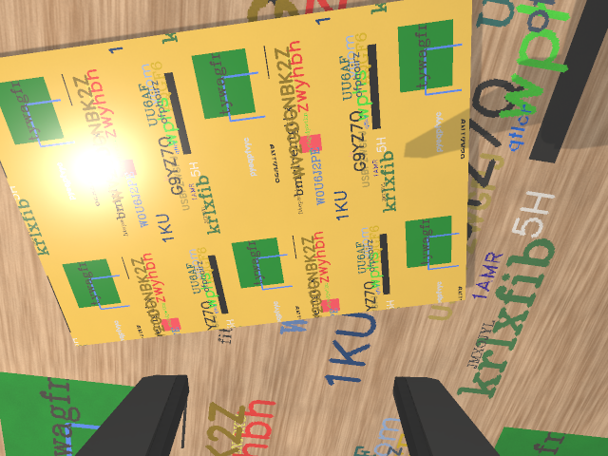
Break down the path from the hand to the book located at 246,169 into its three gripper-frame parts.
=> To touch the book located at 246,169, the robot must shift its gripper 2.3 cm left, 1.7 cm up and 11.8 cm forward.
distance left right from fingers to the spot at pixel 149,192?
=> Seen from the wrist camera, the spot at pixel 149,192 is offset from the fingertips by 7.0 cm left.
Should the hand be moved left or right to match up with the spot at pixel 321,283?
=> Measured against the claw, the spot at pixel 321,283 lies right.
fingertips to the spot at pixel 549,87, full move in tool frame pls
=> In the end effector's own frame, reaching the spot at pixel 549,87 takes a move of 12.2 cm right, 5.2 cm up and 13.2 cm forward.
